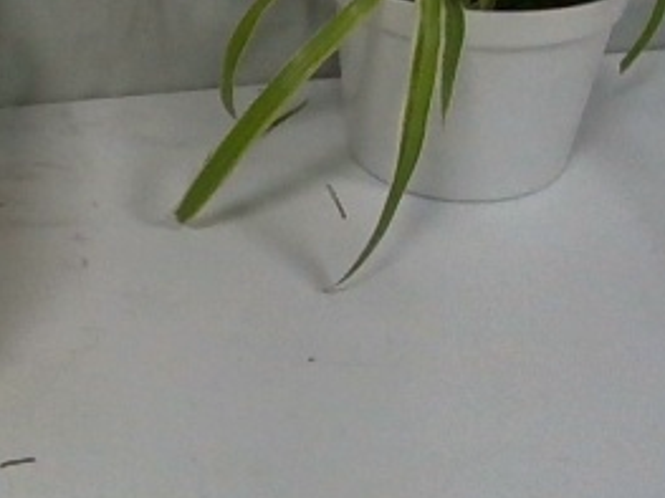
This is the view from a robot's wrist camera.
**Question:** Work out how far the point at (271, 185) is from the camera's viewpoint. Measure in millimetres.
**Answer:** 636 mm

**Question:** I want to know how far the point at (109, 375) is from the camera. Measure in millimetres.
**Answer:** 484 mm

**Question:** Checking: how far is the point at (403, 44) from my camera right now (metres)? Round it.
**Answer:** 0.57 m

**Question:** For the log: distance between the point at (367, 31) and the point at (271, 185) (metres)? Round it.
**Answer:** 0.11 m

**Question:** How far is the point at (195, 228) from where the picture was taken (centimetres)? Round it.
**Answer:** 59 cm

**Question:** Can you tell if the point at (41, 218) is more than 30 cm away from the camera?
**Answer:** yes

